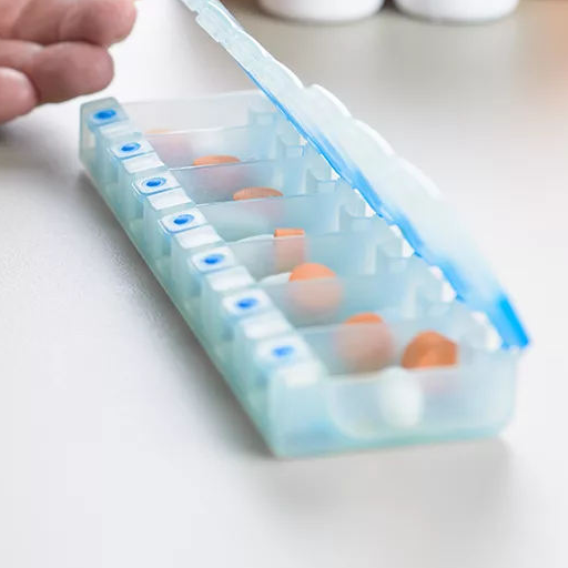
| the hinged lid of pill organizer at (366, 164) depth (from camera) | 64.8 centimeters |
